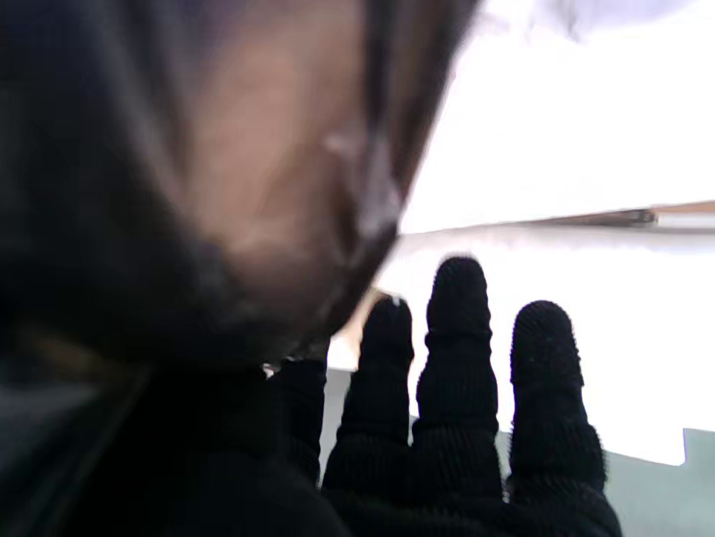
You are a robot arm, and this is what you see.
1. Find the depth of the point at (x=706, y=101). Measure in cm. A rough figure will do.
22 cm.
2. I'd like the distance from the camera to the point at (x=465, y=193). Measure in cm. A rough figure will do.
33 cm.
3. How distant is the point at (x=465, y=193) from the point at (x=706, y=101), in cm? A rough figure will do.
15 cm.
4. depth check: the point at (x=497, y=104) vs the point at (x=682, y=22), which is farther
The point at (x=497, y=104).
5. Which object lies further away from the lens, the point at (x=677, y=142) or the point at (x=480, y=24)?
The point at (x=677, y=142).
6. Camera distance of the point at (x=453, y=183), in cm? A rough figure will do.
32 cm.
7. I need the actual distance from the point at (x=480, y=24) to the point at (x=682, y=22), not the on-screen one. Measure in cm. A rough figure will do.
9 cm.
